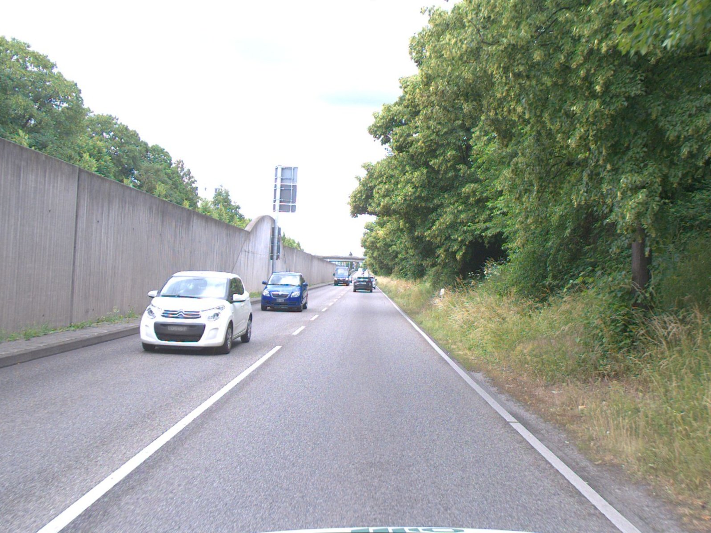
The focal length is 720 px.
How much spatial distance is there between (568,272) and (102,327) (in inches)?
442

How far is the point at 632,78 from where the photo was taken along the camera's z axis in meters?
8.30

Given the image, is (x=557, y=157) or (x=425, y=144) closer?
(x=557, y=157)

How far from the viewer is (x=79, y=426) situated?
684 centimetres

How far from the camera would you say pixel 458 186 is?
28.9 metres

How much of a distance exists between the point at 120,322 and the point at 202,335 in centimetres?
547

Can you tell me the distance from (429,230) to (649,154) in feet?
66.5

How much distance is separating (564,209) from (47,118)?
68.2 meters

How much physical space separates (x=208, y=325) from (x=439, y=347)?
5.45 metres

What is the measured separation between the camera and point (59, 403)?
7.99 metres

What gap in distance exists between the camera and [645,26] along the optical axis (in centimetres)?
488

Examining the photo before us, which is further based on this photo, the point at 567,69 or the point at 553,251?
the point at 553,251

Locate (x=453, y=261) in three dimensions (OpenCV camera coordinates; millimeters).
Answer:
(3904, -171, 28471)

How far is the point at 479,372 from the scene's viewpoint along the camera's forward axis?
473 inches

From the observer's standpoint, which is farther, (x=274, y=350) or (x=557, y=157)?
(x=274, y=350)

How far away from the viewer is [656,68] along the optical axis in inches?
362

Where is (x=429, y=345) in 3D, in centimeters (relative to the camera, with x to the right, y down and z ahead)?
(174, 177, 1694)

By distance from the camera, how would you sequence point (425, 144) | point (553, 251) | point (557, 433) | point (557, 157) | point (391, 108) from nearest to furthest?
point (557, 433), point (557, 157), point (553, 251), point (425, 144), point (391, 108)

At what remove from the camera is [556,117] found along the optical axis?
886cm

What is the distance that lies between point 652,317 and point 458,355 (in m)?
4.95

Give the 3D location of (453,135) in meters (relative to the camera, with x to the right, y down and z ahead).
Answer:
(3.93, -4.99, 28.48)

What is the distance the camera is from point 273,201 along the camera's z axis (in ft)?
153

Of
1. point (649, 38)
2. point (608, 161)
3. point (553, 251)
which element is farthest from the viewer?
point (553, 251)
